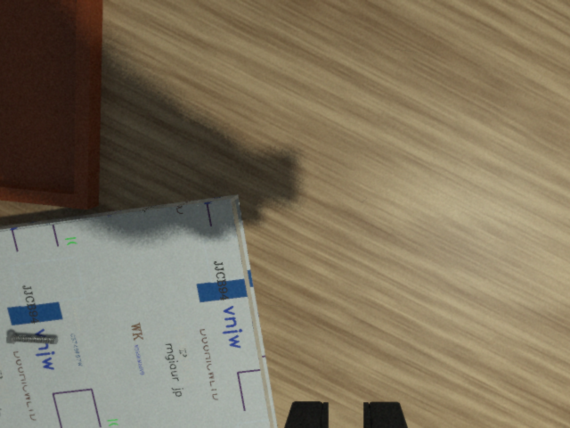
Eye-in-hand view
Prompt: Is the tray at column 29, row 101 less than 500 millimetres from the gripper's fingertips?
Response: Yes

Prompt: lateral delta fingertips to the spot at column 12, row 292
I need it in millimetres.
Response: Left 194 millimetres

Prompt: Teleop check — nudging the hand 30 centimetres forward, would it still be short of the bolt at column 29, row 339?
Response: No

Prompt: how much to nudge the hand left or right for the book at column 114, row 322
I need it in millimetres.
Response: Left 135 millimetres

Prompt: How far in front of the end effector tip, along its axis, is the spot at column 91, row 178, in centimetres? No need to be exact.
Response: 15 centimetres

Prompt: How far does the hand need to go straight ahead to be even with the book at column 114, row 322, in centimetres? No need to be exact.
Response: 14 centimetres

